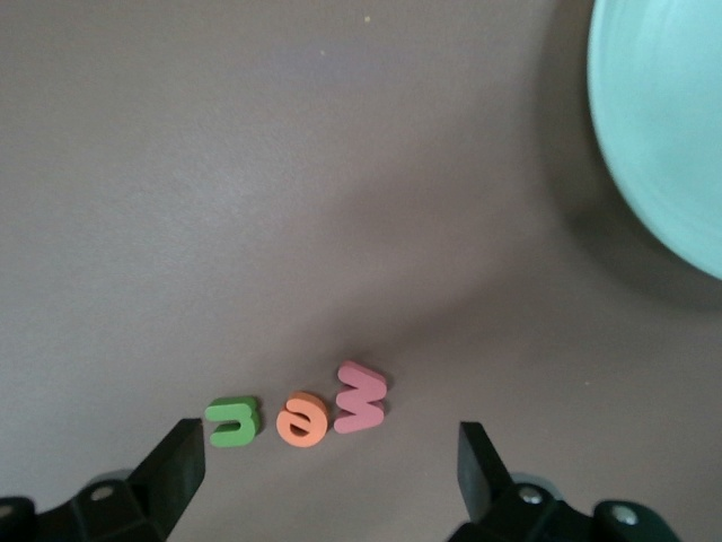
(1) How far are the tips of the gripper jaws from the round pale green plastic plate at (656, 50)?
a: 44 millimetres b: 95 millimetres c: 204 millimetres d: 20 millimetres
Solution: c: 204 millimetres
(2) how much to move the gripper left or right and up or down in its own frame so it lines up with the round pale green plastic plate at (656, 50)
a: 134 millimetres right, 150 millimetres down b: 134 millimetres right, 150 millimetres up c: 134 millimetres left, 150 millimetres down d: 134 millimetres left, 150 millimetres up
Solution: b: 134 millimetres right, 150 millimetres up
